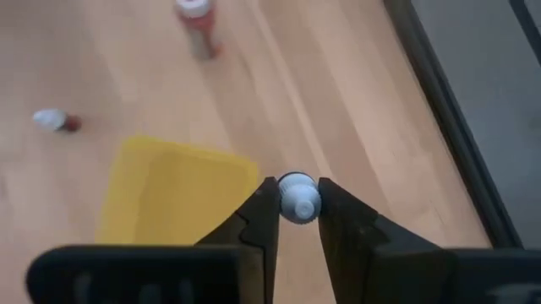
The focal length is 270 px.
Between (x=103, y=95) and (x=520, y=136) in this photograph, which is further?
(x=520, y=136)

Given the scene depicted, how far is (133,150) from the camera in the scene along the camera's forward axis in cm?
29.6

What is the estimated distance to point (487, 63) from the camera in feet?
1.372

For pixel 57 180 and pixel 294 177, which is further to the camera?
pixel 57 180

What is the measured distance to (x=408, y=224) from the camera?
0.313 metres

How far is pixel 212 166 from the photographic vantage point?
11.88 inches

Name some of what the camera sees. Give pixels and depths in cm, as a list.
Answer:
- small bottle [297, 197]: 9.2 cm

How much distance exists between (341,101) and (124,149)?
249 mm

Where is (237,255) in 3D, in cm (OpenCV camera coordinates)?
(-0.5, 1.5, 4.0)

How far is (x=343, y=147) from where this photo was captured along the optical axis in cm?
31.5

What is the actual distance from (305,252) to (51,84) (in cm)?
33.4

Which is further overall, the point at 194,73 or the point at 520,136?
the point at 520,136

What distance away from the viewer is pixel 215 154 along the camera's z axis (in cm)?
30.3

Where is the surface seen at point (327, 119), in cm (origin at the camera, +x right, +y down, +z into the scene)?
(6.5, -3.8, 31.6)

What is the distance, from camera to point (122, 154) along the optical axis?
29.4cm

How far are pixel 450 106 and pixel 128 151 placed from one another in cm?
36.7

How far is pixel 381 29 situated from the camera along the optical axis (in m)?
0.330

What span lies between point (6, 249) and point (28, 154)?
0.100 meters
